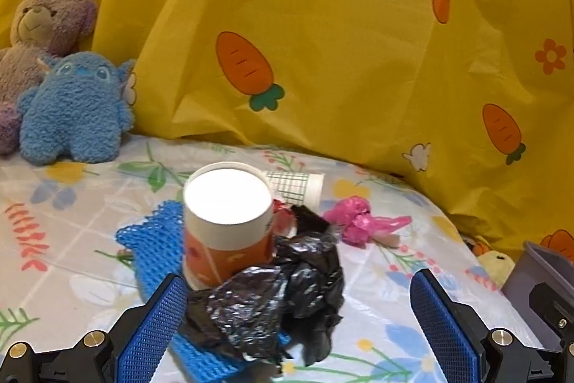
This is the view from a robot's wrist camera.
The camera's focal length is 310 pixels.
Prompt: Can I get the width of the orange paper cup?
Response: 2.0 inches.

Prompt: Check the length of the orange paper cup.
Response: 2.9 inches.

